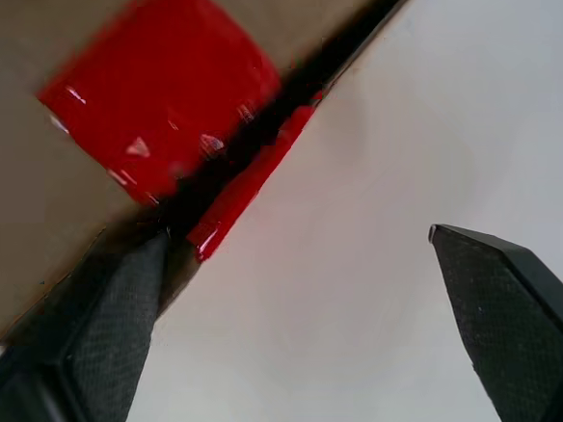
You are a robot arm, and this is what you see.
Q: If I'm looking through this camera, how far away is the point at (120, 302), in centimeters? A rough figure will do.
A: About 7 centimeters from the camera.
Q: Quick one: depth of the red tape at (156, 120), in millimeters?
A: That's 79 millimeters.
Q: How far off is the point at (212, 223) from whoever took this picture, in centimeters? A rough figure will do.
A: Roughly 8 centimeters.
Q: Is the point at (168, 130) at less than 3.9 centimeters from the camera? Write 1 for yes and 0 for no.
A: 0
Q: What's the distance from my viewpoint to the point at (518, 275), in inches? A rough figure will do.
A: Around 3 inches.
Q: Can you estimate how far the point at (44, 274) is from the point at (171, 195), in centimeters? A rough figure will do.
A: That's roughly 3 centimeters.
